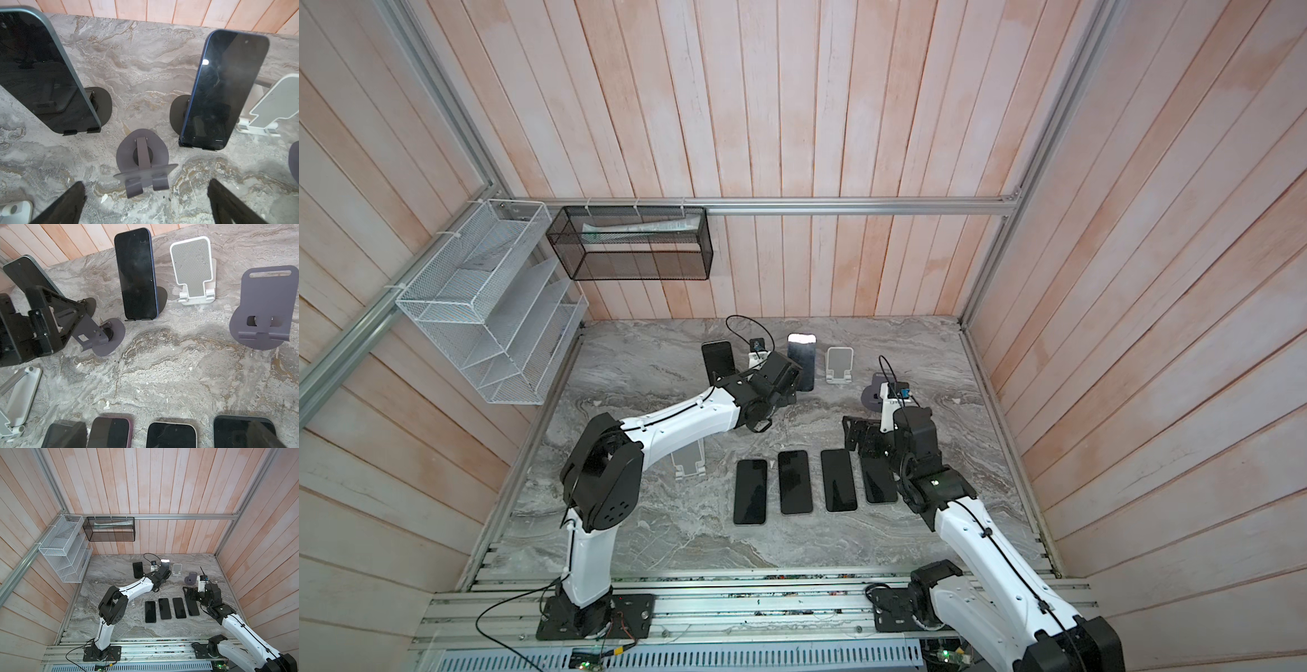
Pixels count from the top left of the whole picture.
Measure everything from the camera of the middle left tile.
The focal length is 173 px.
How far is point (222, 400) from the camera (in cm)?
23.9
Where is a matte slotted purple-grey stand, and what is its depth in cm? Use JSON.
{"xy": [268, 306], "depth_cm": 21.1}
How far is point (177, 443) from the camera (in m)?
0.225
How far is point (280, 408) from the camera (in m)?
0.213
